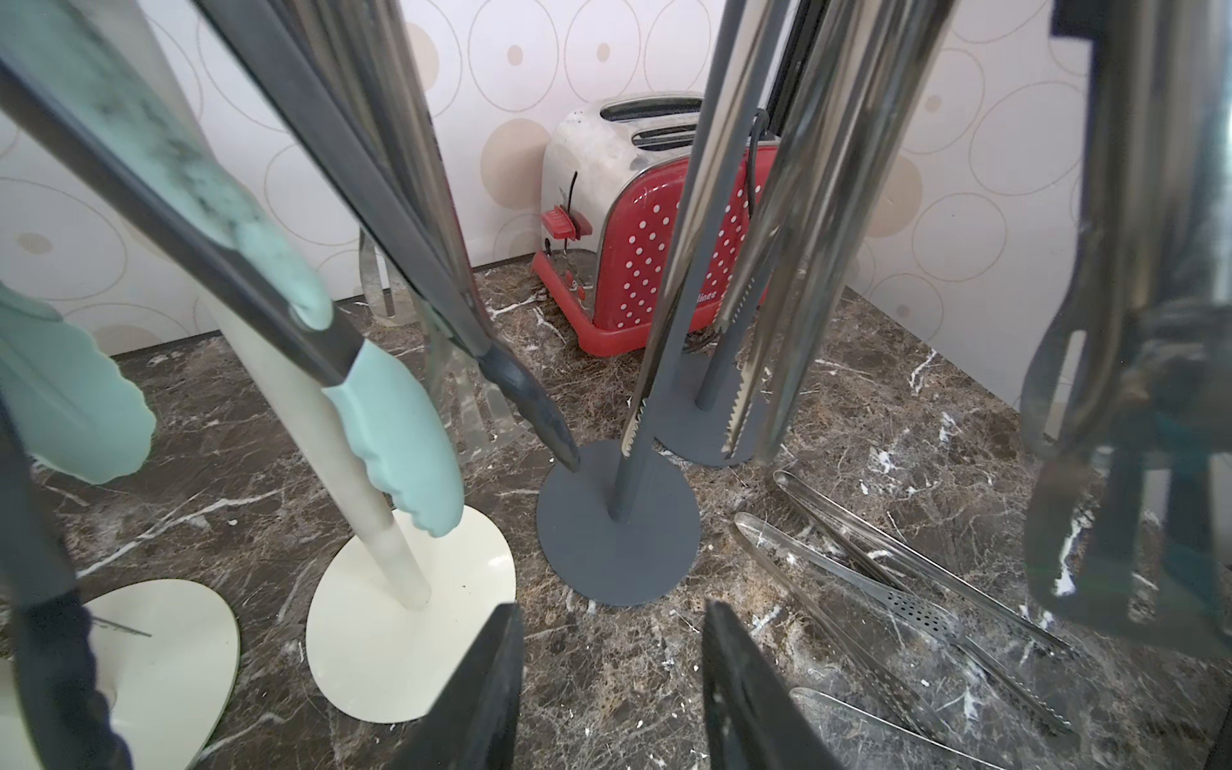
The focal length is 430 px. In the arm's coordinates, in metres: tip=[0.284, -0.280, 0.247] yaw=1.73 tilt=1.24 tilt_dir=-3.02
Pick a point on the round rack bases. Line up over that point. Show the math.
Round rack bases: pixel (620, 532)
Where the gripper would land: (568, 754)
Offset right in the image ≈ 0.034 m
Offset up in the image ≈ 0.134 m
Image right, in the arm's axes = (cos(yaw), sin(yaw)) = (cos(1.73), sin(1.73)) = (-0.159, 0.987)
Image up, in the arm's axes = (-sin(yaw), cos(yaw)) = (-0.987, -0.159)
Move = offset right * image right + offset up * image up = 0.034 * (-0.159, 0.987) + 0.134 * (-0.987, -0.159) = (-0.138, 0.012) m
New position = tip + move = (0.284, -0.280) + (-0.138, 0.012) = (0.146, -0.268) m
Distance to move = sqrt((-0.138)^2 + 0.012^2) = 0.139 m
Already lined up (within 0.02 m)? 0.139 >= 0.02, so no
